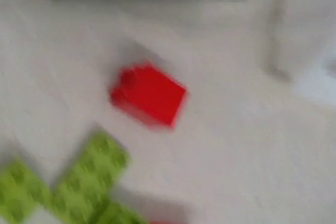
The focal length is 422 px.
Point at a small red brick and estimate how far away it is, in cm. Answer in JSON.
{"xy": [148, 93], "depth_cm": 28.1}
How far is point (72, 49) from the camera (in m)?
0.295
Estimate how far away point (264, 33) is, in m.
0.361
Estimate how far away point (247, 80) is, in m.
0.350
